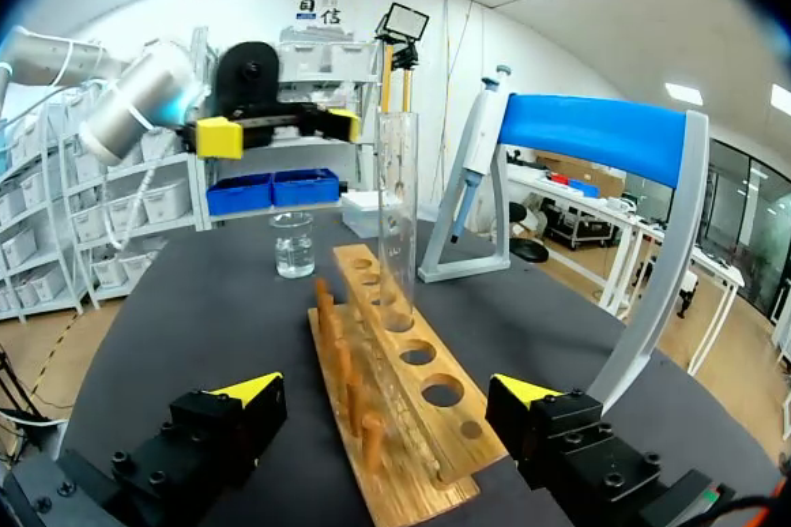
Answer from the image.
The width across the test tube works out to 18 millimetres.
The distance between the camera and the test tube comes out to 119 millimetres.
